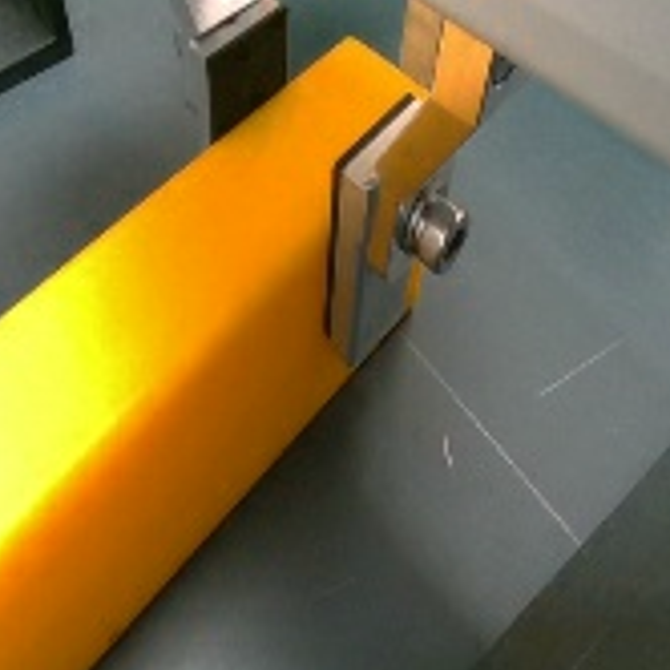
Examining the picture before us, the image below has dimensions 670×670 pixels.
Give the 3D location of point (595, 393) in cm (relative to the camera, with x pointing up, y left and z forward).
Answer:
(-1.2, -6.7, 16.9)

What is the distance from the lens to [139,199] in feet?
0.637

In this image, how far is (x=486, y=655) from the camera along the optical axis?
0.407 feet

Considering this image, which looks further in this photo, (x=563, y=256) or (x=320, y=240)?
(x=563, y=256)

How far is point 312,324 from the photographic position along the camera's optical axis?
0.510 feet

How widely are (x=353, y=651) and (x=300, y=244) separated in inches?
2.63

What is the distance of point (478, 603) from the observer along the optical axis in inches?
5.47

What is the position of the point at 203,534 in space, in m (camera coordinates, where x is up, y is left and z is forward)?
(-0.033, 0.029, 0.137)

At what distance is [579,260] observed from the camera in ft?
0.629

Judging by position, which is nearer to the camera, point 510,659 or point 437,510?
point 510,659

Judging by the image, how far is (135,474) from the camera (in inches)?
4.81

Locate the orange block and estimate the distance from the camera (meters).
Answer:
(66,514), 0.111 meters

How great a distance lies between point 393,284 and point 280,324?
0.032 meters

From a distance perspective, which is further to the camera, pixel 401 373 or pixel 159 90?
pixel 159 90

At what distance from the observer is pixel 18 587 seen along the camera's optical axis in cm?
10.8

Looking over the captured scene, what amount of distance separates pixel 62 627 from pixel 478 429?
0.339 ft

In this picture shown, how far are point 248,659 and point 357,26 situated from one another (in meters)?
0.183

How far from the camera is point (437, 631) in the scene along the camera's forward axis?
0.443 feet
